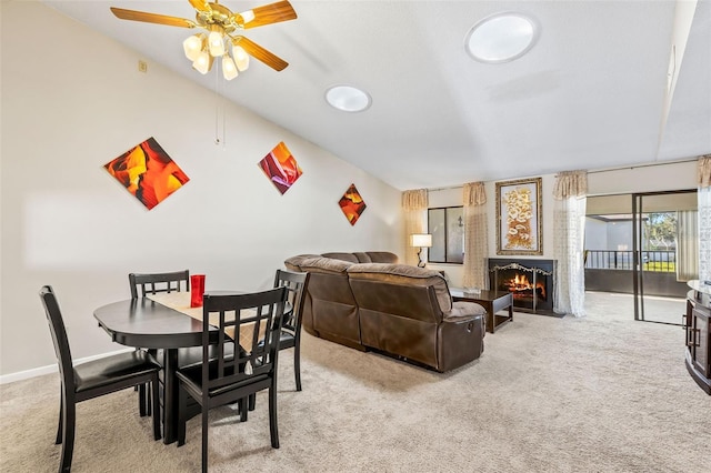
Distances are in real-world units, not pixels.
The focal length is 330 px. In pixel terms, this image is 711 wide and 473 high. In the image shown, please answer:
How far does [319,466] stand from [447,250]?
18.8 ft

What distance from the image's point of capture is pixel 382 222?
687 centimetres

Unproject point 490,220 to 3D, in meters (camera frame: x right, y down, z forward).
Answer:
(2.51, -0.30, 6.14)

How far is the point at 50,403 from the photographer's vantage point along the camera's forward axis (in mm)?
2488

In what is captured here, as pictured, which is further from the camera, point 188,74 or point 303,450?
point 188,74

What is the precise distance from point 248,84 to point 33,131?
6.92 ft

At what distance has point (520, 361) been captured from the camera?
324 cm

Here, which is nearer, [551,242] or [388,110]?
[388,110]

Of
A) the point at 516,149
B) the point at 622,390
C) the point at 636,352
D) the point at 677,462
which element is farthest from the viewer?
the point at 516,149

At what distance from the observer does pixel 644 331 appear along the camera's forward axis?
14.0ft

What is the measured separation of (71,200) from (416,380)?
3654mm

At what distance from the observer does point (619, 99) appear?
339 cm

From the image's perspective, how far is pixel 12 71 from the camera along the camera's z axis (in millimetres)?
2939

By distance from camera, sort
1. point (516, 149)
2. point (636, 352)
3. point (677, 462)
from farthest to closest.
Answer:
point (516, 149), point (636, 352), point (677, 462)

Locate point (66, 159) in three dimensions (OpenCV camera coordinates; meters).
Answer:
(-2.80, -0.75, 3.19)

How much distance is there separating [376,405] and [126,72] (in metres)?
4.15

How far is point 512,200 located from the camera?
5.89 metres

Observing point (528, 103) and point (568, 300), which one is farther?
point (568, 300)

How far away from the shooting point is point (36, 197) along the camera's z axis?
3.02 metres

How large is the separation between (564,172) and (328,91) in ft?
13.0

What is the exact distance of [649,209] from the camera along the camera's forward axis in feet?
15.9

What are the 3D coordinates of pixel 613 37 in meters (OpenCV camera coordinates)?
(2.08, -1.60, 2.66)

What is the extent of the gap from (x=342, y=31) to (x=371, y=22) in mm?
291
